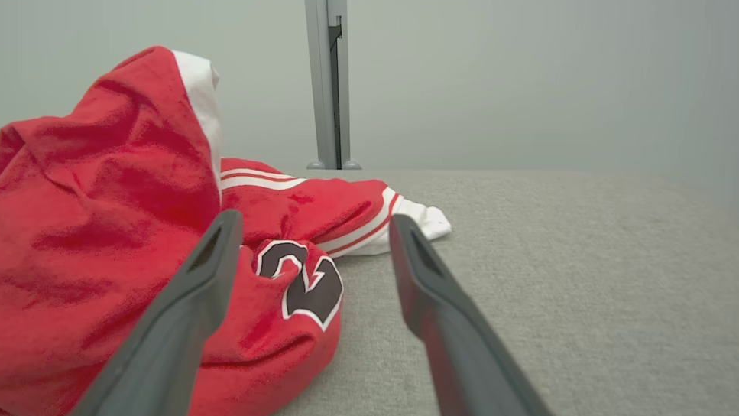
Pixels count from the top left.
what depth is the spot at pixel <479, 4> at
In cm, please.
57.5

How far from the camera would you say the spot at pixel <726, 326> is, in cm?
23.3

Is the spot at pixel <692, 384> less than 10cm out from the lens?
No

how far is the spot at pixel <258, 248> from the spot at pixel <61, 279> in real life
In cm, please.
9.6

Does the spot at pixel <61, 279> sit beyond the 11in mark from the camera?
No

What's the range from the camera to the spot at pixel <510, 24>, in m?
0.588

